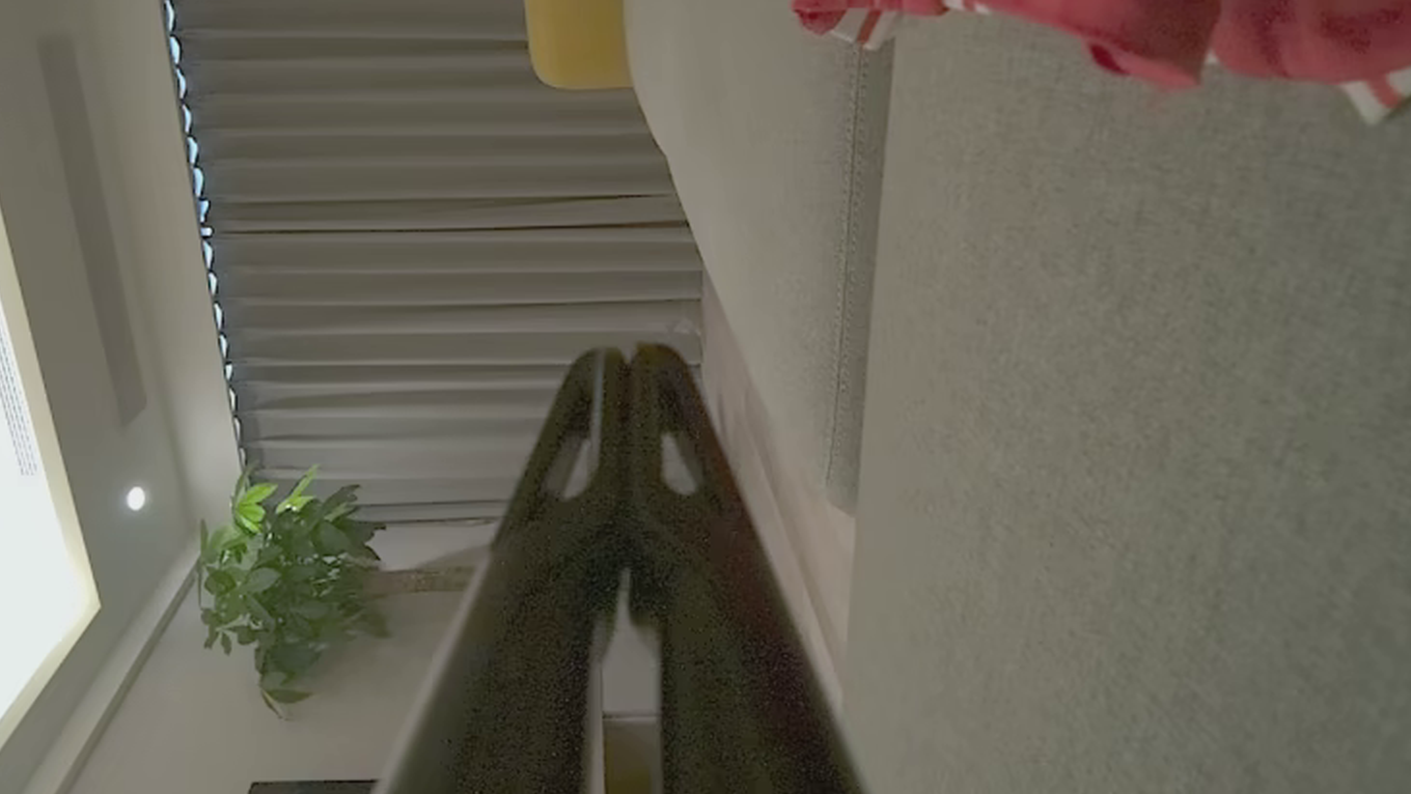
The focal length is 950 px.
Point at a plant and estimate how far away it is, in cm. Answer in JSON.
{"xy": [286, 559], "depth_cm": 340.6}
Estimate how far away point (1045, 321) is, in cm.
23.2
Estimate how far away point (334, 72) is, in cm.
362.3
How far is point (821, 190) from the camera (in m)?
0.62
